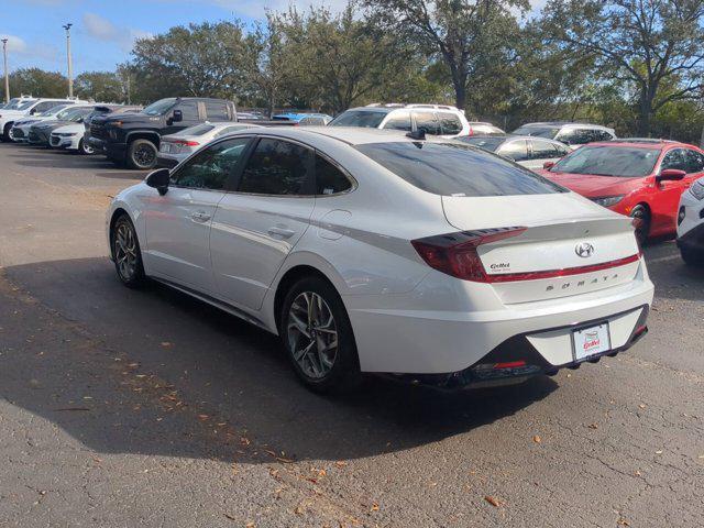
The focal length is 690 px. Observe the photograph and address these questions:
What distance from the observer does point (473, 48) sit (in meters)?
31.4

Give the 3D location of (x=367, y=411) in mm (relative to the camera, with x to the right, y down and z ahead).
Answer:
(95, 884, 4109)

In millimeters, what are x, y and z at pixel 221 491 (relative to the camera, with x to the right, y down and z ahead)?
(-608, 1060, 3207)

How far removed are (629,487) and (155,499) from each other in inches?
89.1

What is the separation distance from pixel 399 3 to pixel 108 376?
30002 mm

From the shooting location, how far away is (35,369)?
4551 mm

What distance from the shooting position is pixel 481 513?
122 inches

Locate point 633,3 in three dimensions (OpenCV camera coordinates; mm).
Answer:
(11230, -10395, 27469)

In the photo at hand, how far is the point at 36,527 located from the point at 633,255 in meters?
3.56

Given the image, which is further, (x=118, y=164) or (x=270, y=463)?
(x=118, y=164)

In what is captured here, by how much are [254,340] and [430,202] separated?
2.09m

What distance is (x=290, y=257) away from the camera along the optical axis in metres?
4.33

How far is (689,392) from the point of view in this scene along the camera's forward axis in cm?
459

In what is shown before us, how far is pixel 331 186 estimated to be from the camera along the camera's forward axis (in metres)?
4.37

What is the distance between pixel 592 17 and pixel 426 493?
1149 inches

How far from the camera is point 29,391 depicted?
421 centimetres

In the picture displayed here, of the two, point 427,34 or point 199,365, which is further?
point 427,34

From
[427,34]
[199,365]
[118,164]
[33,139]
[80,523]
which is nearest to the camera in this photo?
[80,523]

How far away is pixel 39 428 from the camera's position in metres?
3.74

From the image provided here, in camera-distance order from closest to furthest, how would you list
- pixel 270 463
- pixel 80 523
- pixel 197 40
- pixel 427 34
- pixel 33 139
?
pixel 80 523 → pixel 270 463 → pixel 33 139 → pixel 427 34 → pixel 197 40

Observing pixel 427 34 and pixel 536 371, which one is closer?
pixel 536 371

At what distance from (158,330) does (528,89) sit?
31.9 meters

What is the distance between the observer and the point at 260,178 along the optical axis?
496 centimetres
